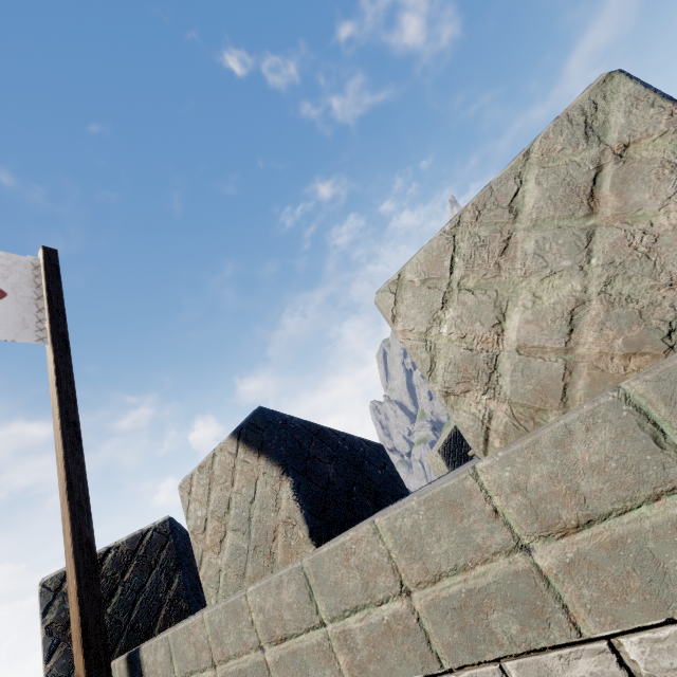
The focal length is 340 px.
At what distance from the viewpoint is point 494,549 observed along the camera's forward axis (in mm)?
1164

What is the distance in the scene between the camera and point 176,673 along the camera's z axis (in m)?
2.28

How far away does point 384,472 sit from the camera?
2877 mm

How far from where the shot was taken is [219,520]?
101 inches

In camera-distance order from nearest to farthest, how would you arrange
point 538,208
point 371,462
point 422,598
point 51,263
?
1. point 422,598
2. point 538,208
3. point 371,462
4. point 51,263

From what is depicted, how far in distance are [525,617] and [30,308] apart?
17.3 feet

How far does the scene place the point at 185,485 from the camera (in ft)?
9.53

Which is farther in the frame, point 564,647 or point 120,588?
point 120,588

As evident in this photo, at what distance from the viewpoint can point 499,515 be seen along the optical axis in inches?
45.8

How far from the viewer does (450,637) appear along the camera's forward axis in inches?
48.4

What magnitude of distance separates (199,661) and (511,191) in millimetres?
3204

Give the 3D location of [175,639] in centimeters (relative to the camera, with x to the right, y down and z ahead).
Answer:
(-112, 206, 232)

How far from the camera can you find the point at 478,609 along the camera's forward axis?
3.87 feet

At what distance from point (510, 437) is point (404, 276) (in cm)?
90

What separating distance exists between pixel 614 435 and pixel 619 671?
2.15 ft

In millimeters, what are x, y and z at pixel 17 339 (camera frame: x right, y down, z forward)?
(-3492, 6, 3682)

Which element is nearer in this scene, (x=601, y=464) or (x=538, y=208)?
(x=601, y=464)

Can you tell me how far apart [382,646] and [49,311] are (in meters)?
4.76

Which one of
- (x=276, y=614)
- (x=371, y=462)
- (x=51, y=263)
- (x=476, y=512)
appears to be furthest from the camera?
(x=51, y=263)

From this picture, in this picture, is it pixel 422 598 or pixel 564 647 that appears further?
pixel 422 598

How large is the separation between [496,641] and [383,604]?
0.44 m

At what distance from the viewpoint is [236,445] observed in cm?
252

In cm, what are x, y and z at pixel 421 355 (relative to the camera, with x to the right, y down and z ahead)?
(41, 9, 168)
